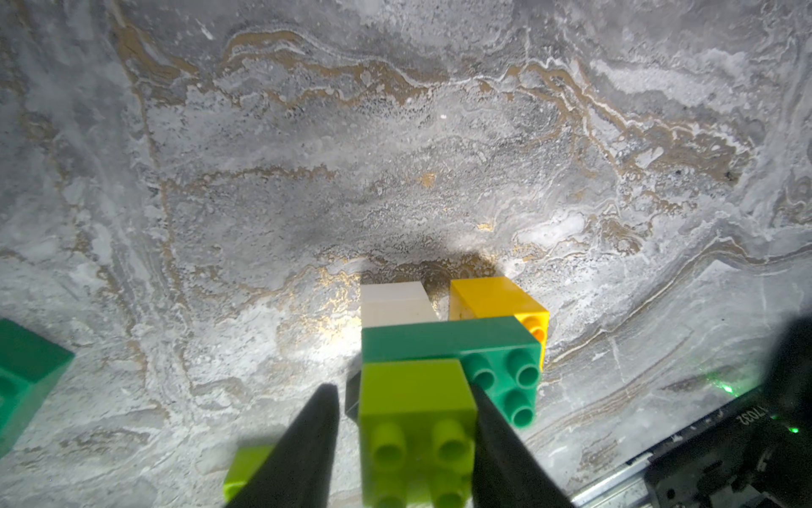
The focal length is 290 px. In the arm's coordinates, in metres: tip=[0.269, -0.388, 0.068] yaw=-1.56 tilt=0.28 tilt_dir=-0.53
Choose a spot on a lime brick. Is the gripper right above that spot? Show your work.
Lime brick: at (418, 406)
Where the gripper would land: (400, 403)
Offset right in the image ≈ 0.001 m
Offset up in the image ≈ 0.018 m
Image right, in the arm's axes = (cos(yaw), sin(yaw)) = (cos(-1.56), sin(-1.56)) = (0.011, -1.000)
Image up, in the arm's axes = (-sin(yaw), cos(yaw)) = (1.000, 0.011)
Move = offset right * image right + offset up * image up = 0.001 * (0.011, -1.000) + 0.018 * (1.000, 0.011) = (0.018, -0.001) m
New position = tip + move = (0.269, -0.388) + (0.018, -0.001) = (0.287, -0.389) m
Length of the move = sqrt(0.018^2 + (-0.001)^2) = 0.018 m
Lined up (within 0.02 m)? 0.018 < 0.02, so yes
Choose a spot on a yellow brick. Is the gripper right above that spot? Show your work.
Yellow brick: at (489, 297)
Where the gripper would land: (400, 403)
Offset right in the image ≈ 0.046 m
Offset up in the image ≈ 0.018 m
Image right, in the arm's axes = (cos(yaw), sin(yaw)) = (cos(-1.56), sin(-1.56)) = (0.011, -1.000)
Image up, in the arm's axes = (-sin(yaw), cos(yaw)) = (1.000, 0.011)
Move = offset right * image right + offset up * image up = 0.046 * (0.011, -1.000) + 0.018 * (1.000, 0.011) = (0.019, -0.046) m
New position = tip + move = (0.269, -0.388) + (0.019, -0.046) = (0.288, -0.434) m
Length of the move = sqrt(0.019^2 + (-0.046)^2) = 0.050 m
Lined up (within 0.02 m)? 0.050 >= 0.02, so no
